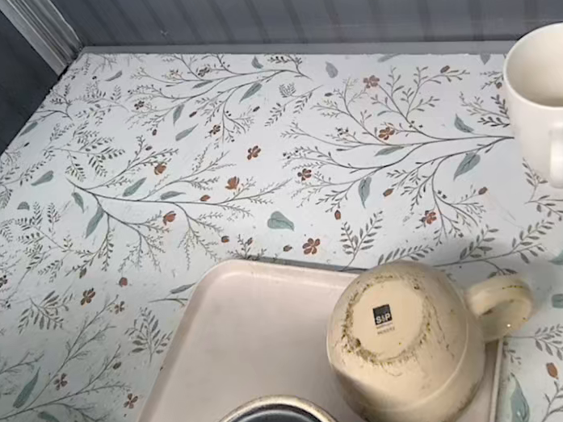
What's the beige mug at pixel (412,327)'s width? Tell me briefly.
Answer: About 9.4cm, judging by the image.
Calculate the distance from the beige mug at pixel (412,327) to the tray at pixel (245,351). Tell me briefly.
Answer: Estimated: 18.3cm.
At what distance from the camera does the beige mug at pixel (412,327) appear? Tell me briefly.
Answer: Estimated at 31.4cm.
